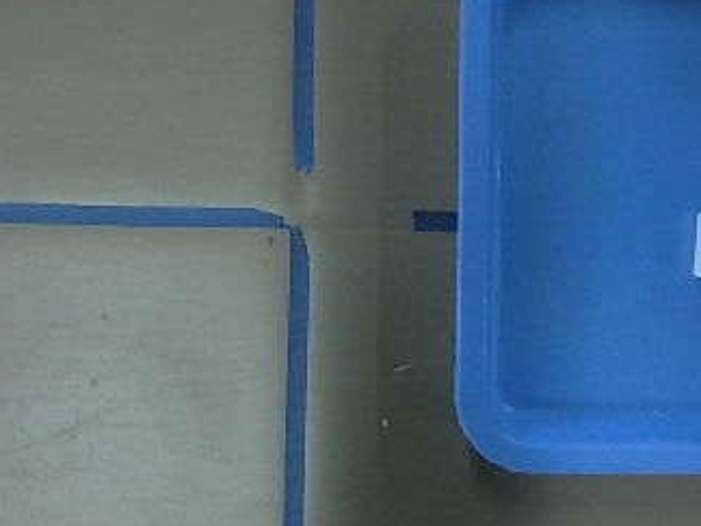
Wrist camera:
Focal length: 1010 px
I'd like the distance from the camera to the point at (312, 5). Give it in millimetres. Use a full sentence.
In this image, the depth of the point at (312, 5) is roughly 480 millimetres.
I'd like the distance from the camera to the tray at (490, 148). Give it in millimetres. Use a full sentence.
In this image, the depth of the tray at (490, 148) is roughly 463 millimetres.
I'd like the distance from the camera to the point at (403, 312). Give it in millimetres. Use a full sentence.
In this image, the depth of the point at (403, 312) is roughly 504 millimetres.
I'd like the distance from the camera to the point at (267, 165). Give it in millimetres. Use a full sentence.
In this image, the depth of the point at (267, 165) is roughly 493 millimetres.
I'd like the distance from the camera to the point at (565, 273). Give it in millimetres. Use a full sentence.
In this image, the depth of the point at (565, 273) is roughly 504 millimetres.
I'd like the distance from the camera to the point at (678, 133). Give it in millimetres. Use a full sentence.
In this image, the depth of the point at (678, 133) is roughly 492 millimetres.
